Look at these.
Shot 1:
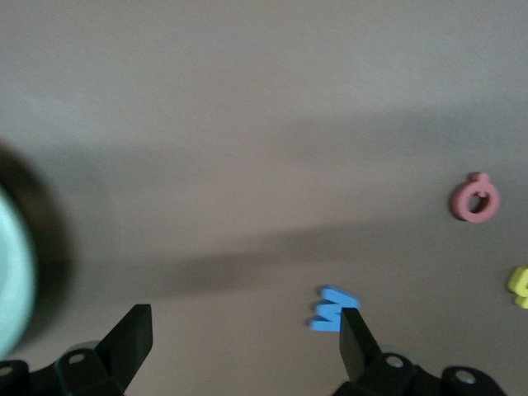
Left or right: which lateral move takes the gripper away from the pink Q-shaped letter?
left
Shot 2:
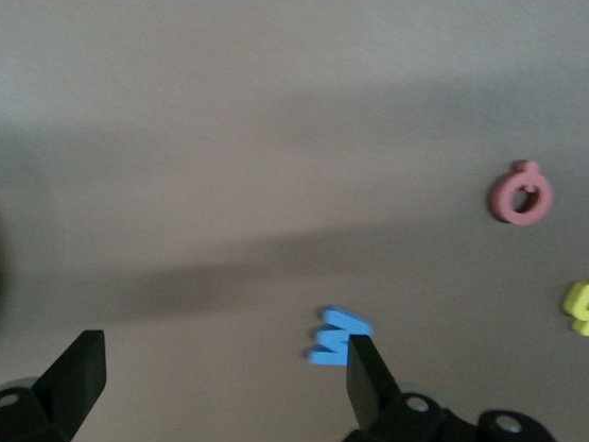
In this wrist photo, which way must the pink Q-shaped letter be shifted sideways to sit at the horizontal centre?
left
